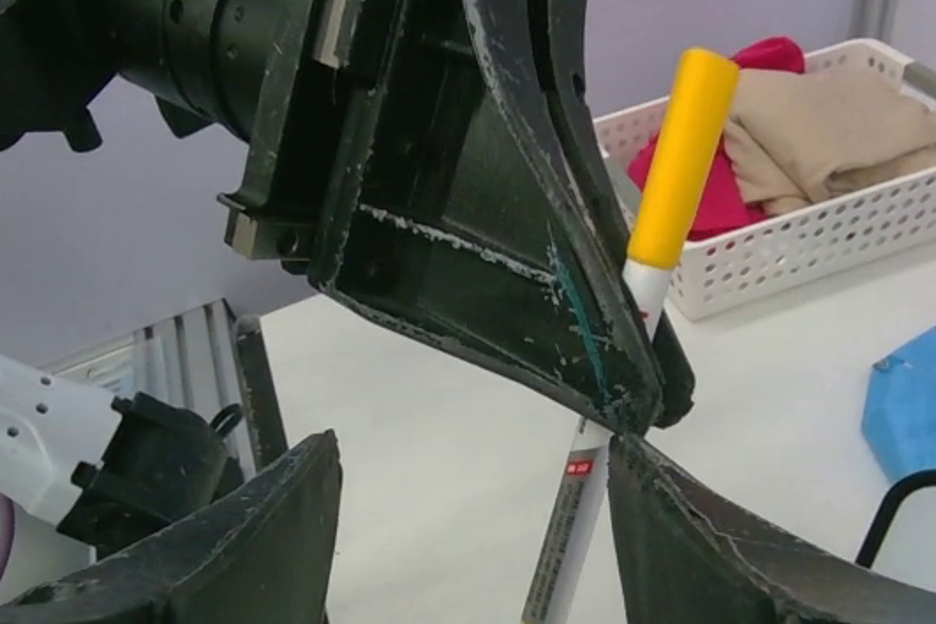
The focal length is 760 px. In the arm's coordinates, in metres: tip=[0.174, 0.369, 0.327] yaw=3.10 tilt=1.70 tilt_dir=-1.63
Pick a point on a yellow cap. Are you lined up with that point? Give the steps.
Yellow cap: at (705, 83)
Spot straight below the gripper: below the image
Gap right in the image ≈ 0.052 m
Gap up in the image ≈ 0.041 m
Image right, in the arm's axes = (cos(yaw), sin(yaw)) = (cos(3.10), sin(3.10)) = (-0.999, 0.042)
Image up, in the arm's axes = (-sin(yaw), cos(yaw)) = (-0.042, -0.999)
Move = gap right × image right + gap up × image up = 0.052 × (-0.999, 0.042) + 0.041 × (-0.042, -0.999) = (-0.054, -0.039) m
Goal = tip + move = (0.174, 0.369) + (-0.054, -0.039) = (0.120, 0.330) m
Length of the move = √((-0.054)² + (-0.039)²) = 0.067 m
Lined up (within 0.02 m)? 0.067 ≥ 0.02, so no
